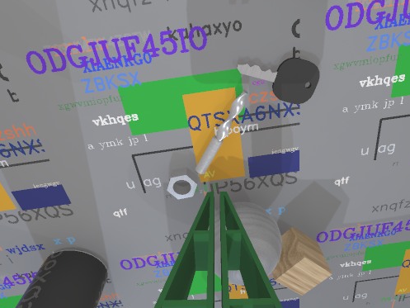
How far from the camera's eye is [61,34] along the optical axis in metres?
0.159

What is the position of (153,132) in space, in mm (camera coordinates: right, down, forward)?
(-34, -14, 188)

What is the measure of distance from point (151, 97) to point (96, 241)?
13.5cm

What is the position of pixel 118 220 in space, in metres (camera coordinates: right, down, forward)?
(-0.068, 0.053, 0.225)

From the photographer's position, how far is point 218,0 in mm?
150

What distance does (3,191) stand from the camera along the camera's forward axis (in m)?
0.211

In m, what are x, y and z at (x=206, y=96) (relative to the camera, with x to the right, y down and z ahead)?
(0.001, -0.037, 0.175)

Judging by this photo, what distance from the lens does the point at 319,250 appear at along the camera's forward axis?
22.8cm

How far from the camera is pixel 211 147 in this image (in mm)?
185

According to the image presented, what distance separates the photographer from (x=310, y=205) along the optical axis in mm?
218

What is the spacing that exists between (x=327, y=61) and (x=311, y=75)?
0.52 inches

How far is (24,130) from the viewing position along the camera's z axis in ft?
0.616

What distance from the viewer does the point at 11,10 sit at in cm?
15.4

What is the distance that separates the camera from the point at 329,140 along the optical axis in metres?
0.190

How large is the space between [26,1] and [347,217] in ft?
0.861
